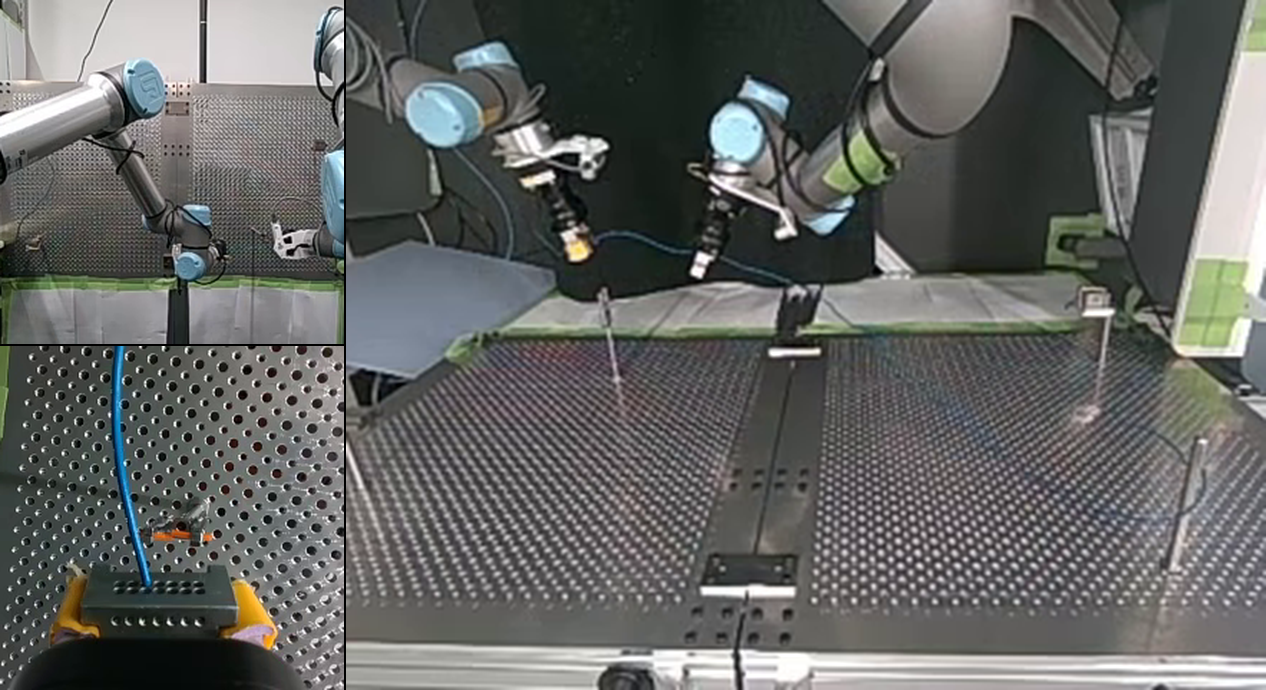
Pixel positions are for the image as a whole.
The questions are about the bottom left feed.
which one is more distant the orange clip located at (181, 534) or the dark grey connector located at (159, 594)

orange clip

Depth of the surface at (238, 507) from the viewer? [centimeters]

37.8

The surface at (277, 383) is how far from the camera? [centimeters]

36.3

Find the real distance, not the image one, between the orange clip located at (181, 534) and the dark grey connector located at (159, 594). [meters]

0.111

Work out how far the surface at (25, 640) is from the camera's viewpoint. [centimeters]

42.5

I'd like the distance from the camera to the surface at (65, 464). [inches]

15.6

